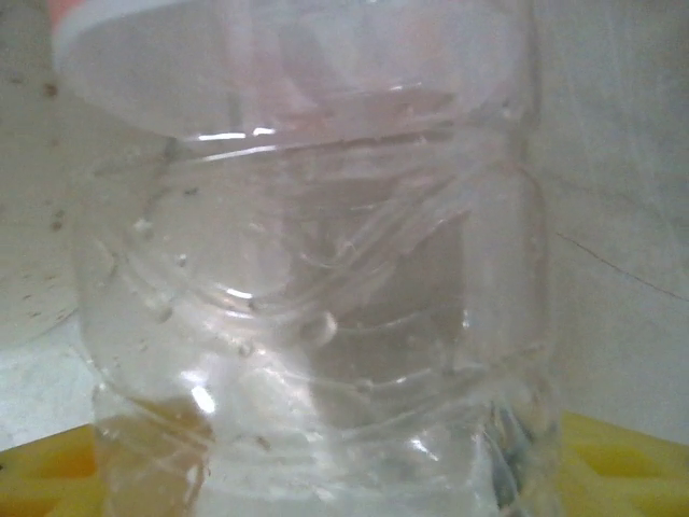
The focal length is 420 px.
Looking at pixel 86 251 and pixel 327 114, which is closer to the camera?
pixel 327 114

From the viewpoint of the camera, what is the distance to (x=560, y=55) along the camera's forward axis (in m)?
0.089

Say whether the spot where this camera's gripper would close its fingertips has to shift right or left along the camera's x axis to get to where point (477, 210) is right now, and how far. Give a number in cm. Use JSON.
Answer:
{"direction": "right", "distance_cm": 3.1}

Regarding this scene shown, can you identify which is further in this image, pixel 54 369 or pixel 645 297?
pixel 54 369

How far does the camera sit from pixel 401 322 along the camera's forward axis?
0.346ft

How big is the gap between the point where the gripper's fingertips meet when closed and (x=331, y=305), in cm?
2.8

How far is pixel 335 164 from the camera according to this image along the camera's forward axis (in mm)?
106

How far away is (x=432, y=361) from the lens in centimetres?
10.5

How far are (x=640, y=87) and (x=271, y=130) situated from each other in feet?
0.271

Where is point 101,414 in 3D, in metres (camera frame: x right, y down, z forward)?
(-0.079, 0.051, 0.139)

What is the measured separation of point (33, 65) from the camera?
0.130 meters

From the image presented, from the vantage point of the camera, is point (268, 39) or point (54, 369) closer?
point (268, 39)

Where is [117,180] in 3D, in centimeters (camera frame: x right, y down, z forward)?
(-6.6, -2.4, 12.6)

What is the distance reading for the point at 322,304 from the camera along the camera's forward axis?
0.108 metres

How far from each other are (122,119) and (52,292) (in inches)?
2.46

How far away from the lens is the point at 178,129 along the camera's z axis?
0.118 meters

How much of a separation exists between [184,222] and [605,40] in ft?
0.361

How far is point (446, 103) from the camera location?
97 millimetres

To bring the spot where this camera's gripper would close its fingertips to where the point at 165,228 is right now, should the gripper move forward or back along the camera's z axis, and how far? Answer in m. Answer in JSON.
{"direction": "forward", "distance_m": 0.029}

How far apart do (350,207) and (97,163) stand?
8.1 centimetres

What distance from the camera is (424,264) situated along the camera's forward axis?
103 mm

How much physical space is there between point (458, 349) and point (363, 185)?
0.047 metres

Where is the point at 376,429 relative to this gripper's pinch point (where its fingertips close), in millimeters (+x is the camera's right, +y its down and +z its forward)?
(8, 8, 14)

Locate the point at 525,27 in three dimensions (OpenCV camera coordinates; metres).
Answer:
(0.040, -0.050, 0.090)
